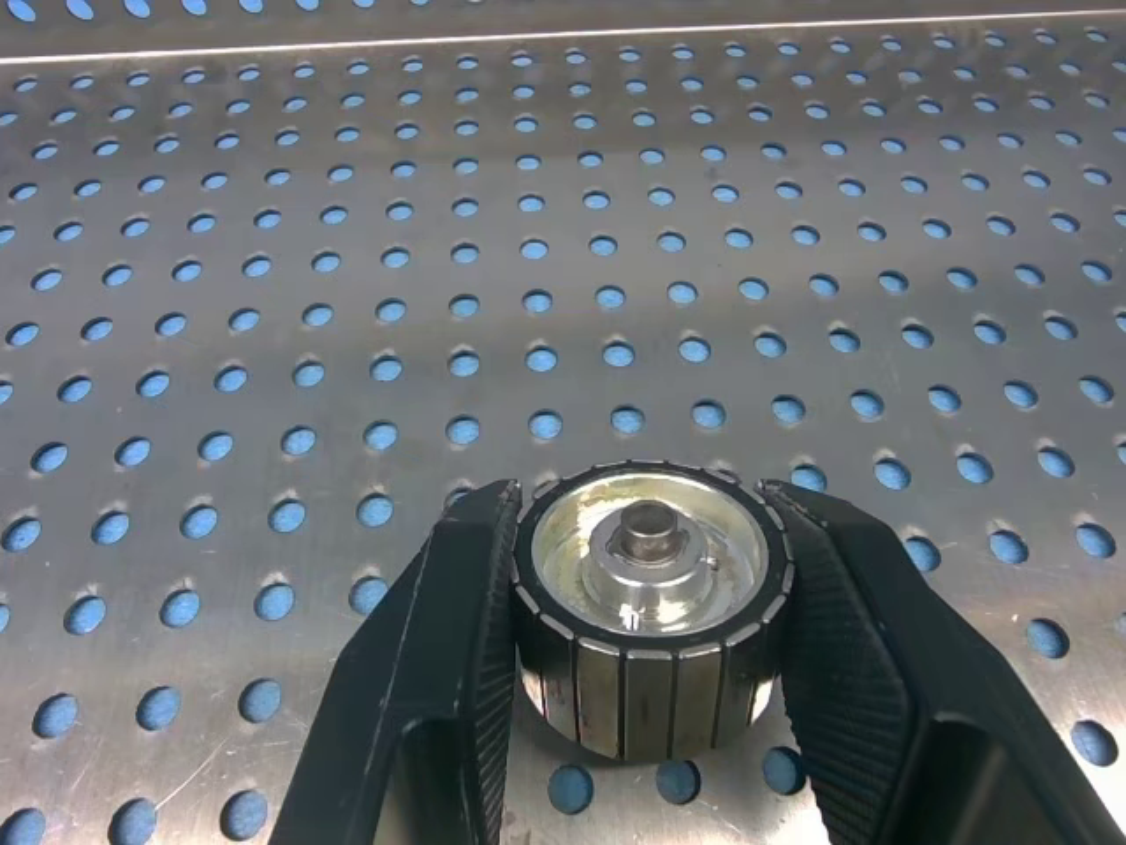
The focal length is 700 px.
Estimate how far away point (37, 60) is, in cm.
23.2
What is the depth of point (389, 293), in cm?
17.2
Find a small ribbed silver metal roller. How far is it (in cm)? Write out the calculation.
Position in the image: (655, 567)
Edges: (653, 463), (653, 759)
Apparent span = 759 - 463 = 296 px
Actual span ≈ 3.7 cm
Depth = focal length * actual span / apparent span = 700 * 3.7 / 296 = 8.8 cm
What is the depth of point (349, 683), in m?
0.06
